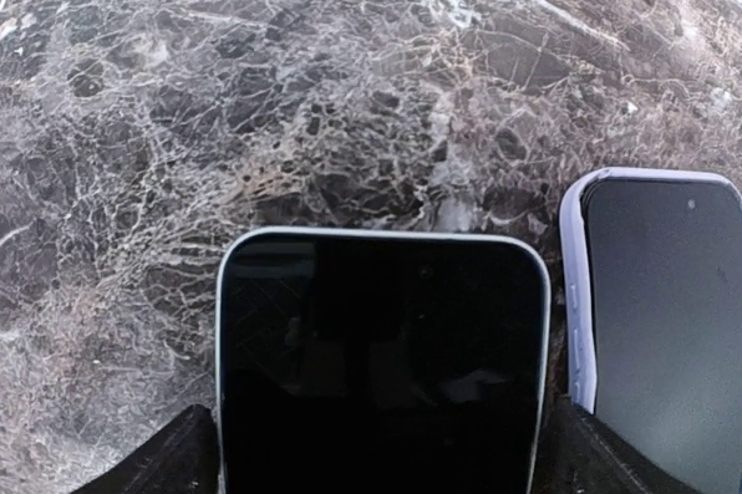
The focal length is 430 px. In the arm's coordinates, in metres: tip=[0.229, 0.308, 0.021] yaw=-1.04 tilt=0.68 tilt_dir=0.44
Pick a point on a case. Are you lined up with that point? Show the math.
Case: at (573, 228)
Where the gripper would land, going straight down: (384, 434)
Gap right in the image ≈ 0.051 m
Gap up in the image ≈ 0.051 m
Image right, in the arm's axes = (cos(yaw), sin(yaw)) = (cos(-1.04), sin(-1.04)) = (0.506, -0.862)
Image up, in the arm's axes = (-sin(yaw), cos(yaw)) = (0.862, 0.506)
Move = gap right × image right + gap up × image up = 0.051 × (0.506, -0.862) + 0.051 × (0.862, 0.506) = (0.070, -0.018) m
Target = tip + move = (0.229, 0.308) + (0.070, -0.018) = (0.299, 0.290) m
Length of the move = √(0.070² + (-0.018)²) = 0.072 m
Lined up (within 0.02 m)? 0.072 ≥ 0.02, so no
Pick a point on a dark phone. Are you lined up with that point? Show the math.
Dark phone: at (382, 358)
Where the gripper would land, going straight down: (384, 434)
Gap right in the image ≈ -0.001 m
Gap up in the image ≈ 0.020 m
Image right, in the arm's axes = (cos(yaw), sin(yaw)) = (cos(-1.04), sin(-1.04)) = (0.506, -0.862)
Image up, in the arm's axes = (-sin(yaw), cos(yaw)) = (0.862, 0.506)
Move = gap right × image right + gap up × image up = -0.001 × (0.506, -0.862) + 0.020 × (0.862, 0.506) = (0.017, 0.011) m
Target = tip + move = (0.229, 0.308) + (0.017, 0.011) = (0.246, 0.319) m
Length of the move = √(0.017² + 0.011²) = 0.02025 m
Lined up (within 0.02 m)? 0.02025 ≥ 0.02, so no
